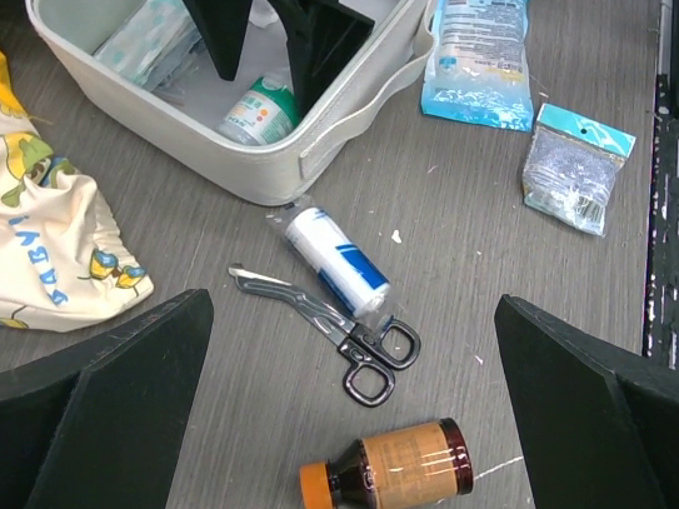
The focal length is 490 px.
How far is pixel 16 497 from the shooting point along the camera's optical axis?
6.9cm

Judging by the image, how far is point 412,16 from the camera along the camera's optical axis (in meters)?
0.349

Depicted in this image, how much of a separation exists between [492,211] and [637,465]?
318 millimetres

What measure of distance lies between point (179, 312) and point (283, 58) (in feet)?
1.106

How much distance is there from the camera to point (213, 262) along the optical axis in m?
0.363

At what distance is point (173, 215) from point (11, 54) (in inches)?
8.30

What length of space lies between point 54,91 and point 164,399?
15.28 inches

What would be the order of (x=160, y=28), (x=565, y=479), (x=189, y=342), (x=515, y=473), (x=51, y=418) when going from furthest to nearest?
(x=160, y=28) > (x=515, y=473) > (x=189, y=342) > (x=565, y=479) > (x=51, y=418)

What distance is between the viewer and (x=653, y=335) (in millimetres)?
346

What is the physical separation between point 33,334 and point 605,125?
1.519ft

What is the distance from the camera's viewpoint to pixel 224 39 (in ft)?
1.159

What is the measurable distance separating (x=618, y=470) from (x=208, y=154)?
0.297 metres

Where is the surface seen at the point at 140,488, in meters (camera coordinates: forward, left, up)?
(0.105, 0.042, -0.049)

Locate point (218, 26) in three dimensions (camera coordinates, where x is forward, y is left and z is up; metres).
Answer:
(0.343, 0.085, 0.160)

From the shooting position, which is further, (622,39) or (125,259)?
(622,39)

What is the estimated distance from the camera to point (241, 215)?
0.374m

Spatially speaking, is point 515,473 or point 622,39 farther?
point 622,39

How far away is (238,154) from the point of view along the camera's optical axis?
0.304 meters

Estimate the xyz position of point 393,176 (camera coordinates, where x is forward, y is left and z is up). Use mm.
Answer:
(385, -43, 61)

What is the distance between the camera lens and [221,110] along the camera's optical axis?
1.281ft

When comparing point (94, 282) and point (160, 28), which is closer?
point (94, 282)

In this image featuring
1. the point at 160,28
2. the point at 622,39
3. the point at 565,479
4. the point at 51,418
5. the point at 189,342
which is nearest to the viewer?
the point at 51,418

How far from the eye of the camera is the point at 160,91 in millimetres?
387
